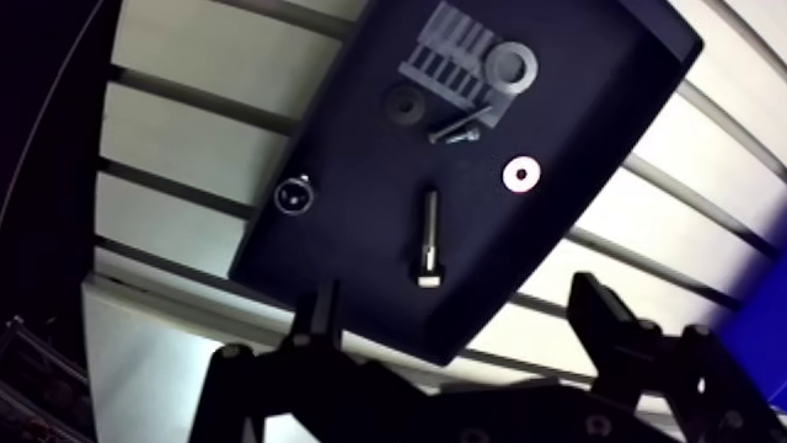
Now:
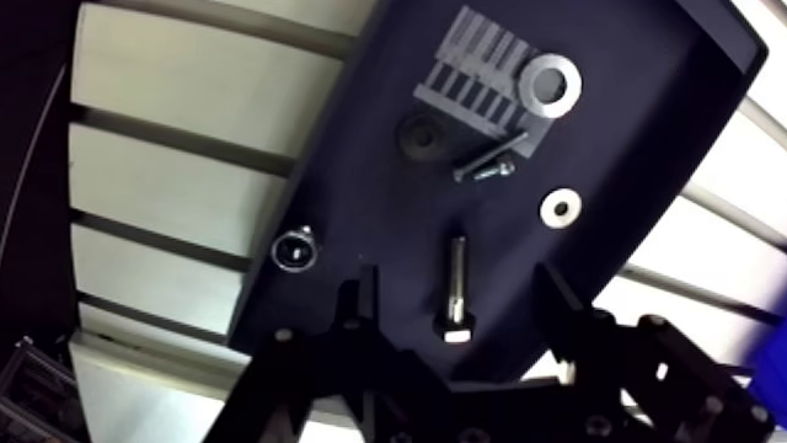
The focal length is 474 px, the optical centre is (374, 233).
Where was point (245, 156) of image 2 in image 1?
[256, 117]
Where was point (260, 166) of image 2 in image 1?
[268, 126]
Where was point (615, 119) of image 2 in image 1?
[568, 99]
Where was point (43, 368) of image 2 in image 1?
[32, 348]
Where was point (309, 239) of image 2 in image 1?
[306, 185]
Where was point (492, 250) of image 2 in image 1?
[461, 207]
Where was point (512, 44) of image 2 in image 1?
[480, 33]
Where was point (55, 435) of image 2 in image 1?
[41, 414]
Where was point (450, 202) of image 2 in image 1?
[426, 162]
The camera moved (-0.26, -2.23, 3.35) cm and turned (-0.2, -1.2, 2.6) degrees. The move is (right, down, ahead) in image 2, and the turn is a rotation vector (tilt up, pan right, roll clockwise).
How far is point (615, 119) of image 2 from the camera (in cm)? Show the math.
Match in image 1: (568, 99)
Lens distortion: too large to triangulate
Estimated depth ≈ 16.0 cm
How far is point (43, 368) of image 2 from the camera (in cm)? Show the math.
Match in image 1: (32, 348)
Lens distortion: too large to triangulate
Estimated depth ≈ 152.4 cm
